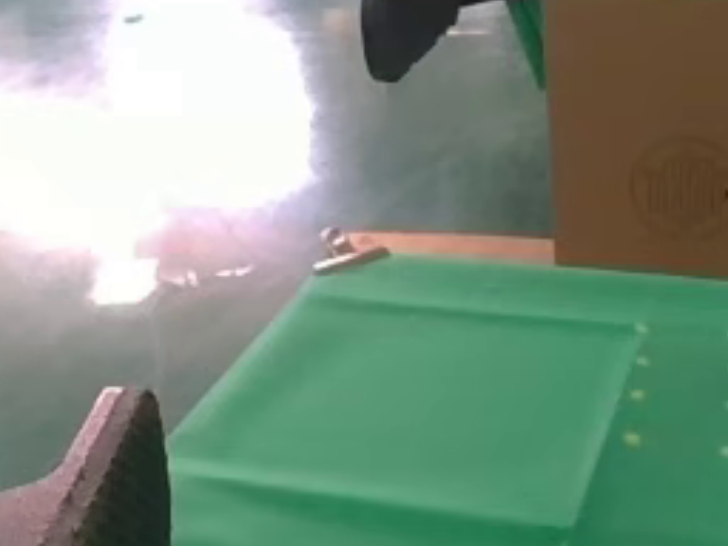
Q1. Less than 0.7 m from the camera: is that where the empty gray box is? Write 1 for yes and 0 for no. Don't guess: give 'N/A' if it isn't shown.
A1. N/A

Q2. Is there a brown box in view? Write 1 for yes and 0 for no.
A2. 1

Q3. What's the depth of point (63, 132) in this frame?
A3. 3.18 m.

